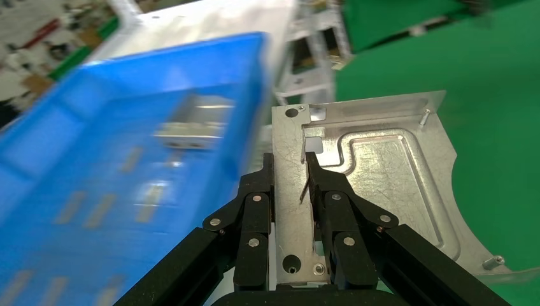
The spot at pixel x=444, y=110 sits five hundred fifty-nine millimetres from the camera.
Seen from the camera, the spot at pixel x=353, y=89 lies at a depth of seven hundred twenty-seven millimetres.
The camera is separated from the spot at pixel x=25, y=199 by three hundred seventy millimetres.
